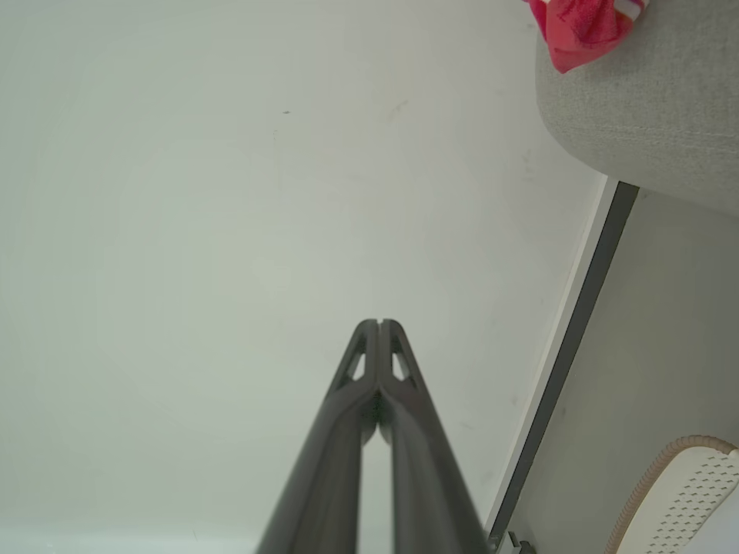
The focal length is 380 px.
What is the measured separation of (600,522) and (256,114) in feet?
3.05

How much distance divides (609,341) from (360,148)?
577 mm

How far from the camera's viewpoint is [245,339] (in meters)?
0.71

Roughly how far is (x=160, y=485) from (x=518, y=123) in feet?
3.46

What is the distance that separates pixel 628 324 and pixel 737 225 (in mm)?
236

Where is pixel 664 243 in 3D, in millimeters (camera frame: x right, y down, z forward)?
(475, -55, 580)

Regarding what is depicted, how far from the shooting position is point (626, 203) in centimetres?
63.8

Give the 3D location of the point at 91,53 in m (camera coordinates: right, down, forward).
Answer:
(-0.394, -0.318, 0.547)

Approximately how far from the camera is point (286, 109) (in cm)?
57.8

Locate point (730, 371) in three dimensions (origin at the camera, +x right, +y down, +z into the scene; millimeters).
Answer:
(472, 121, 445)

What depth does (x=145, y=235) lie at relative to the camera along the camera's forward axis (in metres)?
0.64

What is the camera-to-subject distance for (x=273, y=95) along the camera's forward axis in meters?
0.57

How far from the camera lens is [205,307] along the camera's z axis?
0.69 meters

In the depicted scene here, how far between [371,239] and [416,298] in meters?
0.14

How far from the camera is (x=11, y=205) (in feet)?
2.02

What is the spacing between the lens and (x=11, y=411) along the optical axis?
0.75m

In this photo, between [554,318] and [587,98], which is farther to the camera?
[554,318]

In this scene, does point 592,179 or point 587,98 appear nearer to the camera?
point 587,98

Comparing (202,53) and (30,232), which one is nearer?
(202,53)

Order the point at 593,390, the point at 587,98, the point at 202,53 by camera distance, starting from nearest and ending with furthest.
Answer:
the point at 587,98, the point at 202,53, the point at 593,390

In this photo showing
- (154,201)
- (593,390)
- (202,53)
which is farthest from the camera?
(593,390)

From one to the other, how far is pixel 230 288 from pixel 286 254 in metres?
0.12

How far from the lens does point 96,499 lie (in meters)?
0.85
